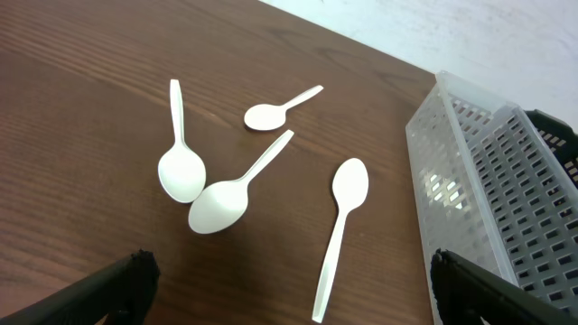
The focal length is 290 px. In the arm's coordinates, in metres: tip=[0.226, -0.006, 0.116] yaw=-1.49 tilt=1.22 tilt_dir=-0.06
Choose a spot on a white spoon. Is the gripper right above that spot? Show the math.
White spoon: pixel (181, 166)
Going straight down, the gripper lands: below the image
Error right in the image ≈ -0.054 m
Error up in the image ≈ 0.124 m
Image right, in the arm's axes = (cos(yaw), sin(yaw)) = (cos(-1.49), sin(-1.49)) = (0.081, -0.997)
Image up, in the arm's axes = (-sin(yaw), cos(yaw)) = (0.997, 0.081)
Move = error right × image right + error up × image up = -0.054 × (0.081, -0.997) + 0.124 × (0.997, 0.081) = (0.119, 0.064) m
Goal = tip + move = (0.226, -0.006) + (0.119, 0.064) = (0.345, 0.058) m
Distance to move = √(0.119² + 0.064²) = 0.135 m
Lined up (within 0.02 m)? 0.135 ≥ 0.02, so no
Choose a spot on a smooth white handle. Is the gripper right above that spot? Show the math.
Smooth white handle: pixel (274, 149)
Going straight down, the gripper lands: below the image
Error right in the image ≈ 0.027 m
Error up in the image ≈ 0.178 m
Image right, in the arm's axes = (cos(yaw), sin(yaw)) = (cos(-1.49), sin(-1.49)) = (0.081, -0.997)
Image up, in the arm's axes = (-sin(yaw), cos(yaw)) = (0.997, 0.081)
Move = error right × image right + error up × image up = 0.027 × (0.081, -0.997) + 0.178 × (0.997, 0.081) = (0.180, -0.013) m
Goal = tip + move = (0.226, -0.006) + (0.180, -0.013) = (0.406, -0.019) m
Distance to move = √(0.180² + (-0.013)²) = 0.180 m
Lined up (within 0.02 m)? 0.180 ≥ 0.02, so no
